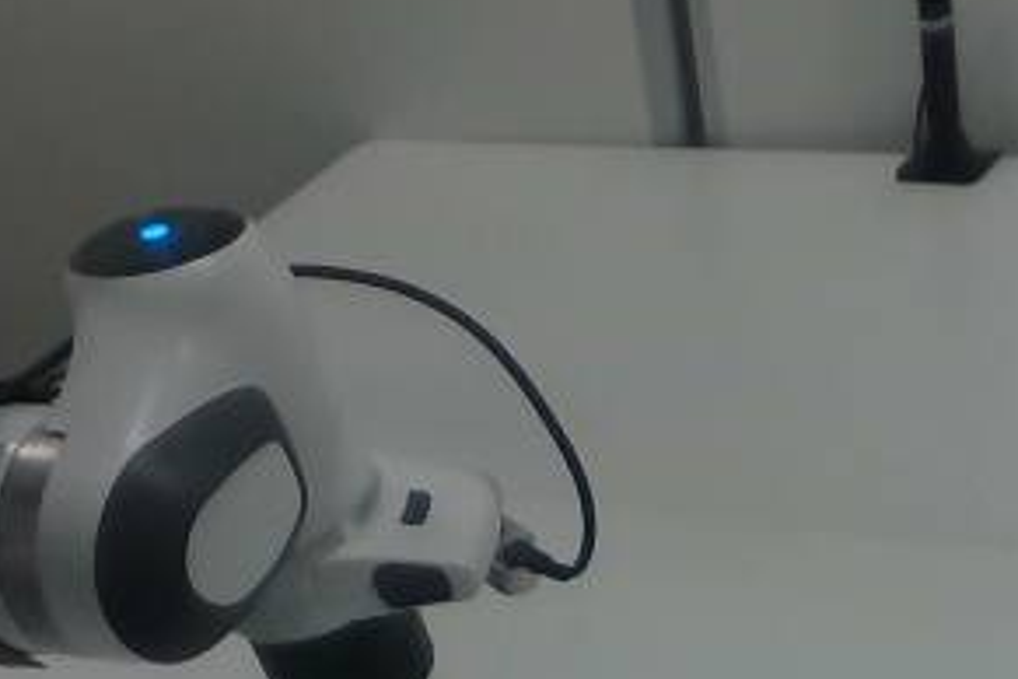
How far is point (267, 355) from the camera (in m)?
0.811
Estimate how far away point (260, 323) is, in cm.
80.7
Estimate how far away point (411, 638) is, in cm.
92.7
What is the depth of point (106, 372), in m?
0.774
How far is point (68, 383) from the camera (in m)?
0.780
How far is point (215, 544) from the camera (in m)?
0.773
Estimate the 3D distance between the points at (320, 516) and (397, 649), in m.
0.085
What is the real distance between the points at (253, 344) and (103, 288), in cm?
5.9
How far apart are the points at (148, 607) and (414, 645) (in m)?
0.187
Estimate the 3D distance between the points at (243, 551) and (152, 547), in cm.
4.2
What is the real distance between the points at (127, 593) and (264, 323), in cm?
12.3
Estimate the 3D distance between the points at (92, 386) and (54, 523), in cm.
5.5
